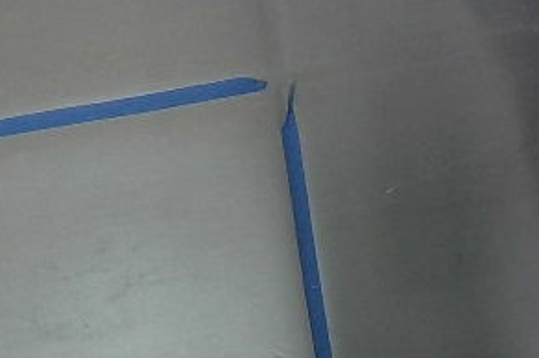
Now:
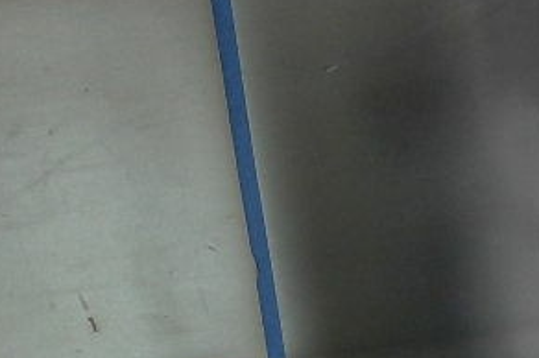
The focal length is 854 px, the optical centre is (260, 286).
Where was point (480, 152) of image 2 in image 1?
[531, 265]
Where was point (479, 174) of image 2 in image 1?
[530, 286]
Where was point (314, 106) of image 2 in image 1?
[374, 224]
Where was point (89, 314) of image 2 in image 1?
out of view
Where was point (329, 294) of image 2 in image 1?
out of view
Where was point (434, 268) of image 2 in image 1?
out of view
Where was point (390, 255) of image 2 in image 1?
out of view
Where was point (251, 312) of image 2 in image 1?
out of view
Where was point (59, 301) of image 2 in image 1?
out of view
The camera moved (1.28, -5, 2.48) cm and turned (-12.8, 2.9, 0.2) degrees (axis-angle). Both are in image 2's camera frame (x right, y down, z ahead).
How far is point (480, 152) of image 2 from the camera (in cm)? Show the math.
Same point in image 1: (531, 265)
Lens distortion: small
Without the rotation = (531, 265) rotated by (12.8, -2.9, -0.2) degrees = (491, 71)
Disparity in y = 71 − 152 = -81 px
Pixels from centre = 71 − 286 = -215 px
Depth = (focal length × move down − pixels from centre × move ahead) ÷ disparity = (854 × (-5) − (-215) × 2.48) ÷ (-81) = (-4270 − (-533.2)) ÷ (-81) = -3736.8 ÷ (-81) = 46.1 cm
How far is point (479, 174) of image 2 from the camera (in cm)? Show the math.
Same point in image 1: (530, 286)
Lens distortion: small
Without the rotation = (530, 286) rotated by (12.8, -2.9, -0.2) degrees = (489, 92)
Disparity in y = 92 − 174 = -82 px
Pixels from centre = 92 − 286 = -194 px
Depth = (focal length × move down − pixels from centre × move ahead) ÷ disparity = (854 × (-5) − (-194) × 2.48) ÷ (-82) = (-4270 − (-481.12)) ÷ (-82) = -3788.88 ÷ (-82) = 46.2 cm
